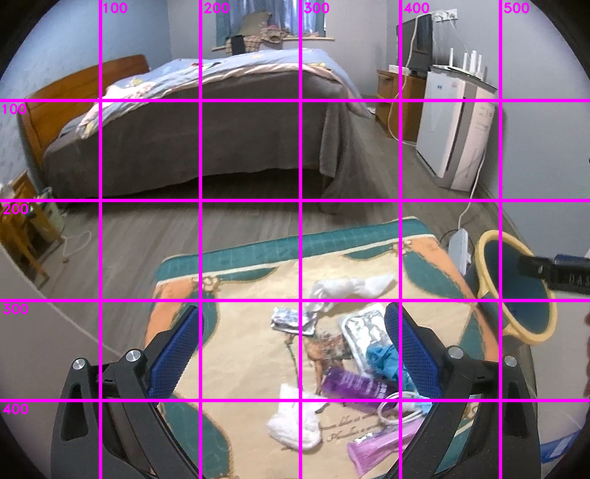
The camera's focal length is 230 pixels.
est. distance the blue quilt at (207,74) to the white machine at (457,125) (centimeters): 103.7
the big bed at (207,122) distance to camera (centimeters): 66.9
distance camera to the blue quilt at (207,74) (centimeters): 58.7
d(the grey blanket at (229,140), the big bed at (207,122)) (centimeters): 10.9
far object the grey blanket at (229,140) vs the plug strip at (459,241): grey blanket
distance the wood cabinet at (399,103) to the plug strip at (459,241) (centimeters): 112.8
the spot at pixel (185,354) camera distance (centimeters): 8.3
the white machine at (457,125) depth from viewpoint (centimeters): 71.1
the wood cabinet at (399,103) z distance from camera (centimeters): 120.7
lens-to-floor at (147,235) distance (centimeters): 76.4
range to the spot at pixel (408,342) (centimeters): 8.0
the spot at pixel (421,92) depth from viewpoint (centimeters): 109.6
